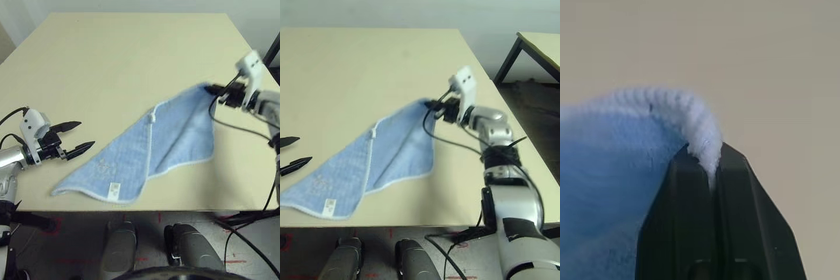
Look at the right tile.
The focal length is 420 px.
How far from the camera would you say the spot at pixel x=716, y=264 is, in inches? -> Looks like 3.4 inches.
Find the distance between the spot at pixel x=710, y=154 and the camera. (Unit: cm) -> It's about 11.2 centimetres away.
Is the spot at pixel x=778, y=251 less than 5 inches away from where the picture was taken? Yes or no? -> Yes
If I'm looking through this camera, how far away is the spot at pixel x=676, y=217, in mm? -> It's about 92 millimetres away.
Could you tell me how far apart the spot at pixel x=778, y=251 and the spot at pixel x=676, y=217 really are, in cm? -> Straight line: 2.3 centimetres.
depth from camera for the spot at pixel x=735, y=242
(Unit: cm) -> It's roughly 8.7 centimetres from the lens.
